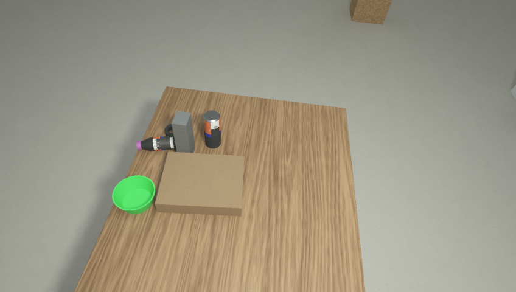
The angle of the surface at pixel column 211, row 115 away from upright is 90°.
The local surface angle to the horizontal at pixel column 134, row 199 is 0°.
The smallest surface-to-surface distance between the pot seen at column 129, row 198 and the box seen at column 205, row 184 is 0.7 centimetres.
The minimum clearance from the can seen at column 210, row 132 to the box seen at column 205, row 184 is 5.7 centimetres.
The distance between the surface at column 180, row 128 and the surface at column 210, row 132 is 11.5 centimetres.
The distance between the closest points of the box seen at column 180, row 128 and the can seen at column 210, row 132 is 3.6 centimetres.
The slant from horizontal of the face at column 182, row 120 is 0°.
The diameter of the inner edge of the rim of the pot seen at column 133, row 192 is 10.8 centimetres.
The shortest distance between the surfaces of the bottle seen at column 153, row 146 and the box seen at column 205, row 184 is 3.4 centimetres.
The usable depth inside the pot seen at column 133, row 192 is 4.3 centimetres.
